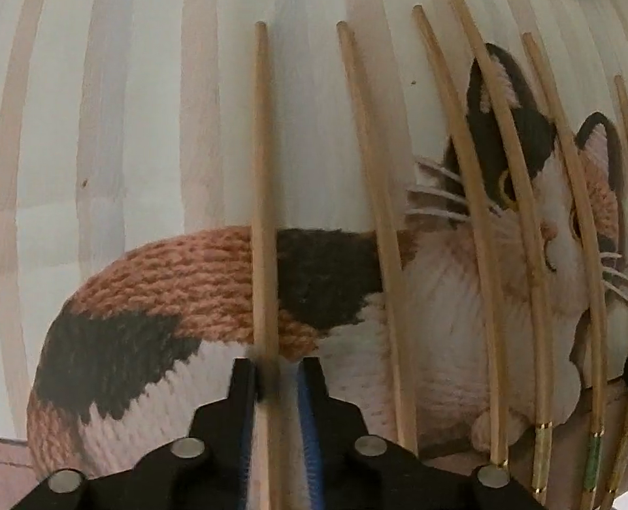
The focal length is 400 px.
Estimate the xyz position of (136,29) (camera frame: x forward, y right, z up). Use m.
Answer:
(0.123, -0.064, 0.086)

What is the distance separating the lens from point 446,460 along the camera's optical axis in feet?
0.421

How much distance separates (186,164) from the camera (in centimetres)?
12.3

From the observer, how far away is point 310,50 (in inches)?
5.16

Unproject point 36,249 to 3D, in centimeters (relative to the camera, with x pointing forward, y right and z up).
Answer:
(11.4, -9.4, 0.3)

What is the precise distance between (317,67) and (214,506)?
0.440 feet

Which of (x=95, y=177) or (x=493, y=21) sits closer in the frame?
(x=95, y=177)

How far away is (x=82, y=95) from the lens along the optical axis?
11.9 cm

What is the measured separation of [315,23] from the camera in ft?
0.433

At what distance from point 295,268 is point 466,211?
0.064m

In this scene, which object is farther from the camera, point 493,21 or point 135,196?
point 493,21

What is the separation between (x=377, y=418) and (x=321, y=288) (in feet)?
0.158

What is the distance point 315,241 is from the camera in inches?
4.96

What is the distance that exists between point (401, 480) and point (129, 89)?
0.464ft

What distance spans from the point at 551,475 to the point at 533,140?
142 mm

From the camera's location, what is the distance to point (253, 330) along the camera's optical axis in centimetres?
12.0

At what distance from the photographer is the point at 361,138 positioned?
0.430 feet

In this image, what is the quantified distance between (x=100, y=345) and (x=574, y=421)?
0.190 metres

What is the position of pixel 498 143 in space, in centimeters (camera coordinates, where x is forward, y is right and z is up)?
(13.9, 7.1, 4.3)

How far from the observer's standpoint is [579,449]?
0.138m
